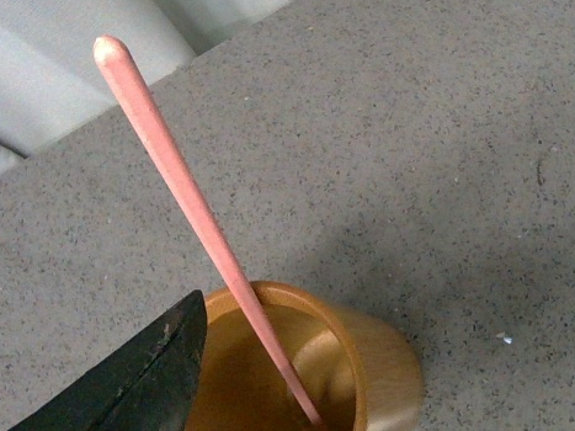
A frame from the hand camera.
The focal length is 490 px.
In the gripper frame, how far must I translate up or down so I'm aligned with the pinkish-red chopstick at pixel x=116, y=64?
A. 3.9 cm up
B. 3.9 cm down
A. 3.9 cm up
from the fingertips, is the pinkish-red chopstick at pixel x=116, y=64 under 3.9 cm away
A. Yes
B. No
B. No
